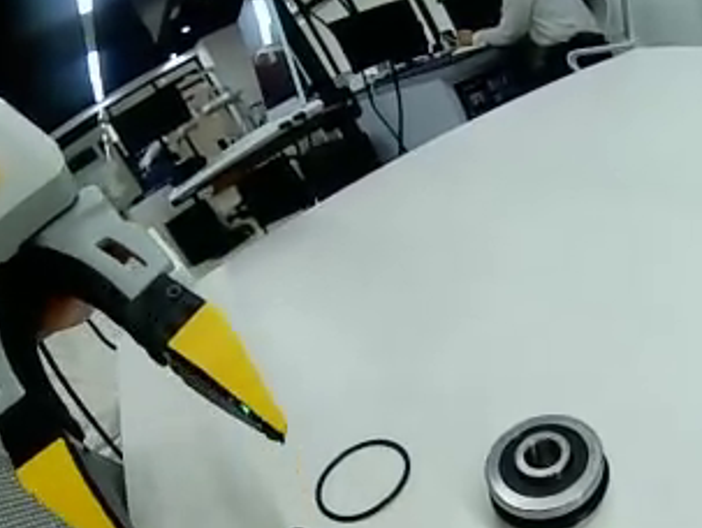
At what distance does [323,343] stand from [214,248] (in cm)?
330.5

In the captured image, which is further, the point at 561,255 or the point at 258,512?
the point at 561,255

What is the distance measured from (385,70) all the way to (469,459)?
2659 mm

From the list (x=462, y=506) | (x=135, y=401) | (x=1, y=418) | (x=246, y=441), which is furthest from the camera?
(x=135, y=401)

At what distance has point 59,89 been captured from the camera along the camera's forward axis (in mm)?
3932

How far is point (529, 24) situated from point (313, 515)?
2113 mm

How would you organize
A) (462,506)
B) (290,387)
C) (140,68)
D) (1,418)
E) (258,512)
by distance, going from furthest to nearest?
(140,68)
(290,387)
(258,512)
(462,506)
(1,418)

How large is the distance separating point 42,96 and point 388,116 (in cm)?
350.0

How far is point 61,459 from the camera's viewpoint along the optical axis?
11.9 centimetres

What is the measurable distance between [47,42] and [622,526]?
4.511m

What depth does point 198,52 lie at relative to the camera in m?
4.464

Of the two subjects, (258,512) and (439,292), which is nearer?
(258,512)

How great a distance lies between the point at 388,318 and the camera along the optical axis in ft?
1.010

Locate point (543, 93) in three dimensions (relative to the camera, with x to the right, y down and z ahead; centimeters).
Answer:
(32.4, -30.1, 75.4)

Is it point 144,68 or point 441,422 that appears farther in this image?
point 144,68

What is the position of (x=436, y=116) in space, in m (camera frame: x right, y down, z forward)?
(0.395, -0.682, 2.158)

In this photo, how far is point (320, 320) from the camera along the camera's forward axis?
0.347 meters

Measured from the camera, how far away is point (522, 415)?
189 mm

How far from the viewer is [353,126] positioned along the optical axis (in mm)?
875

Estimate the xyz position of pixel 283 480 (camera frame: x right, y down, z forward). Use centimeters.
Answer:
(-3.1, 10.1, 21.2)

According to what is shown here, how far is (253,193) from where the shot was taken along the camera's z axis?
3476 mm

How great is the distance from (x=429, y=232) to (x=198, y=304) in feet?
0.912

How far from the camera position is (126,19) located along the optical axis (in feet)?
11.926
